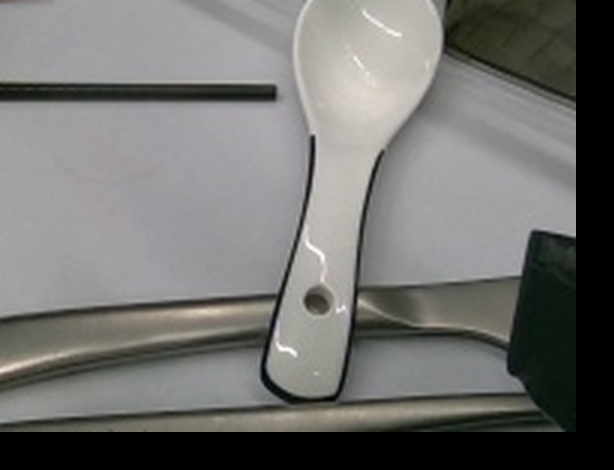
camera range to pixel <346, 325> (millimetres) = 140
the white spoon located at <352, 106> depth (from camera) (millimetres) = 183
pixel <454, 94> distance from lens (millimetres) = 202
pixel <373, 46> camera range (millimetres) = 195
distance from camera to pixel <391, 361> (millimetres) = 145
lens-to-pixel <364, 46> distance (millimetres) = 195
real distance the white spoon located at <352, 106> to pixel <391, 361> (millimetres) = 72
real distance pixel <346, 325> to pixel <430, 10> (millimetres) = 106
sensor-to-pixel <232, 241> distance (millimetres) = 163
